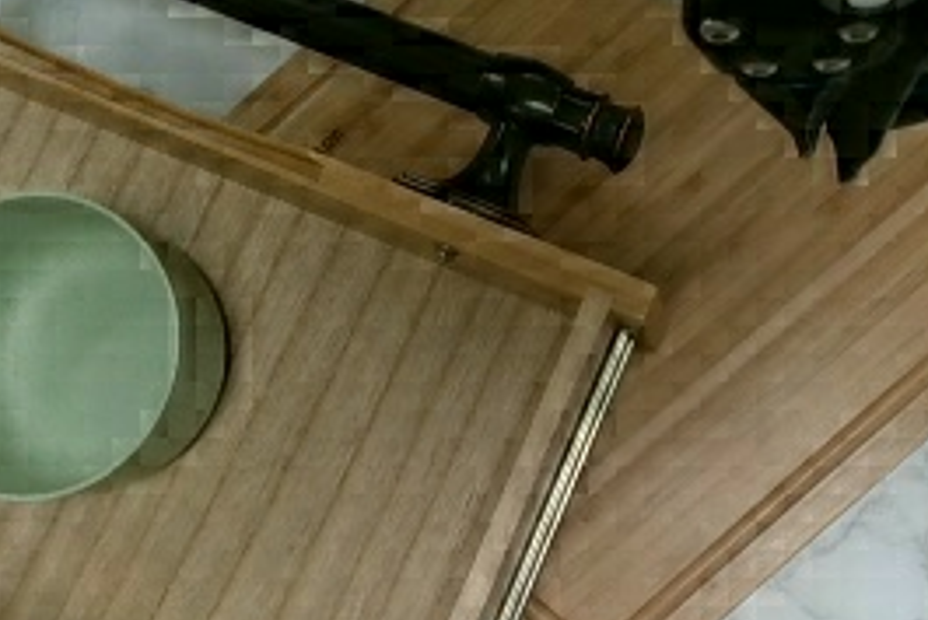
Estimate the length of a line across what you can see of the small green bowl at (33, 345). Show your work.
Actual span ≈ 10.9 cm
Opposite edges: (33, 197), (33, 499)
Span in the image = 499 − 197 = 302 px
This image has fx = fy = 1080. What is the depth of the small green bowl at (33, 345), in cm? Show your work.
Distance from the camera = focal length × actual span / span in the image = 1080 × 10.9 / 302 = 39.0 cm
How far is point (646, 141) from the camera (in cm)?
44.9
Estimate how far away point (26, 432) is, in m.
0.422
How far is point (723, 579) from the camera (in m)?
0.427
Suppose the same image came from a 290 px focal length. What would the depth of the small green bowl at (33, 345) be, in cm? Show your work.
Distance from the camera = focal length × actual span / span in the image = 290 × 10.9 / 302 = 10.5 cm
